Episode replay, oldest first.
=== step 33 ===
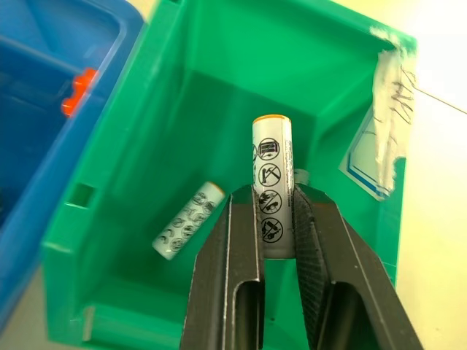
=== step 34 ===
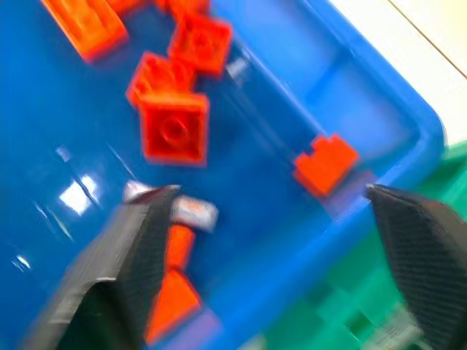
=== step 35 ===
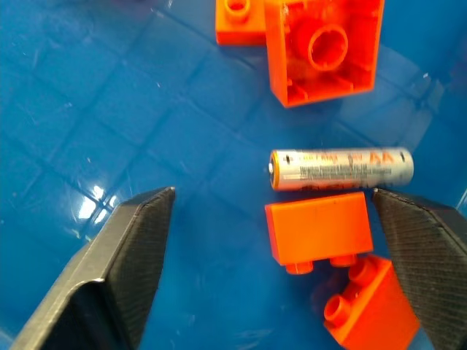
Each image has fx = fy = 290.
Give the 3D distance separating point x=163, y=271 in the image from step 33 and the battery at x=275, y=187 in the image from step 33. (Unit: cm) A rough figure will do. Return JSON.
{"value_cm": 10}

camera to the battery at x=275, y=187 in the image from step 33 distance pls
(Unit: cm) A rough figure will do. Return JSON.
{"value_cm": 9}

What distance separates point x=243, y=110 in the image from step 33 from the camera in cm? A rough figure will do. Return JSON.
{"value_cm": 21}

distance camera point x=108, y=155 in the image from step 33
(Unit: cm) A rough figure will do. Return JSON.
{"value_cm": 10}

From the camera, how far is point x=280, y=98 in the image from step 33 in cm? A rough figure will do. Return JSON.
{"value_cm": 21}

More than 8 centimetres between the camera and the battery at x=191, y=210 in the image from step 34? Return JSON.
{"value": true}

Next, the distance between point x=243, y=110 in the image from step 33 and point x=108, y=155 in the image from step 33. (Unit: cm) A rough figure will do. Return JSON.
{"value_cm": 13}

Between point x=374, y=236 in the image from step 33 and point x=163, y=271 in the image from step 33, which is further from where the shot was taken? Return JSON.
{"value": "point x=163, y=271 in the image from step 33"}

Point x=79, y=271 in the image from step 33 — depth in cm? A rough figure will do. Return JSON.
{"value_cm": 9}

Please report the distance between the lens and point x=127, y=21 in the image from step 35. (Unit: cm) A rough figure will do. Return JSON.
{"value_cm": 12}

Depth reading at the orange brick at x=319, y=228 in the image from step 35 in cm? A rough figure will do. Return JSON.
{"value_cm": 10}

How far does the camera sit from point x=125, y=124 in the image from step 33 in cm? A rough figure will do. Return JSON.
{"value_cm": 10}

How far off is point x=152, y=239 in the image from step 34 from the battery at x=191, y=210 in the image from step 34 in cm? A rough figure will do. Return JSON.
{"value_cm": 9}

